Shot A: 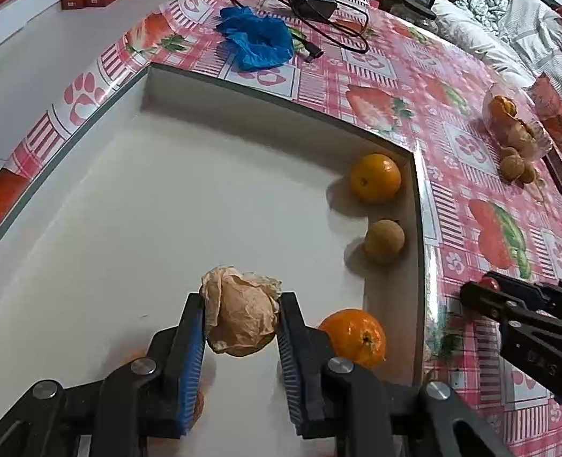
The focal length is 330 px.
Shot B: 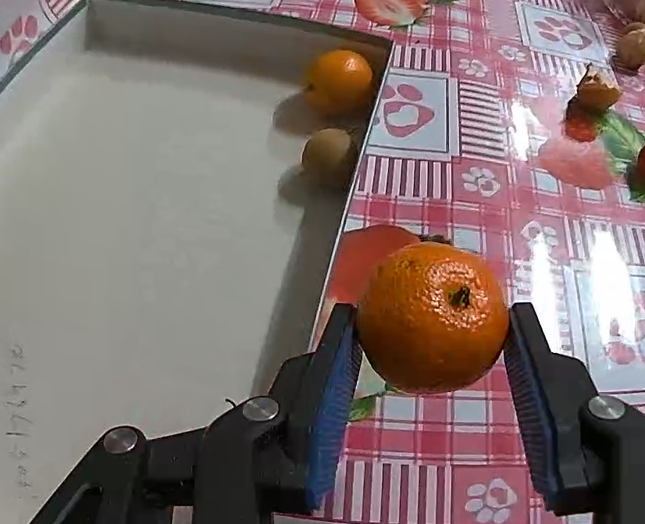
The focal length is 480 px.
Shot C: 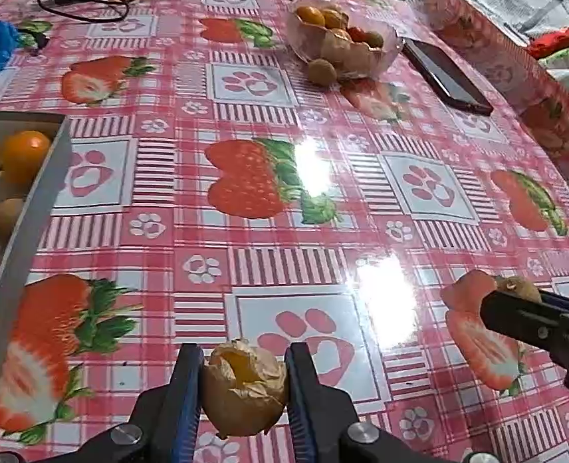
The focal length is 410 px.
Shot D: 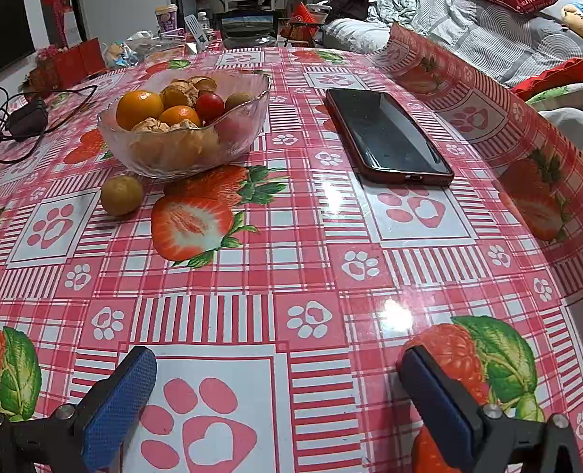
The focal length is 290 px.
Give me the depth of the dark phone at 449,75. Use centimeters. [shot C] 45.3 cm
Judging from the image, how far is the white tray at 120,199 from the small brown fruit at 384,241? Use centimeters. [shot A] 15.7 cm
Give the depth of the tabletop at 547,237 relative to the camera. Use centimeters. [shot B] 21.1 cm
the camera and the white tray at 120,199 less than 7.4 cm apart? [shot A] no
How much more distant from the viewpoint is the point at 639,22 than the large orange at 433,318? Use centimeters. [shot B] 19.7 cm
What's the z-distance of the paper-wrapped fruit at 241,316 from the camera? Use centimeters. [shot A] 10.0 cm
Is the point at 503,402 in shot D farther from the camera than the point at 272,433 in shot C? no
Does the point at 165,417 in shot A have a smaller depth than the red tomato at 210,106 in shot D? yes
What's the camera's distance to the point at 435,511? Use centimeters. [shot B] 15.4 cm
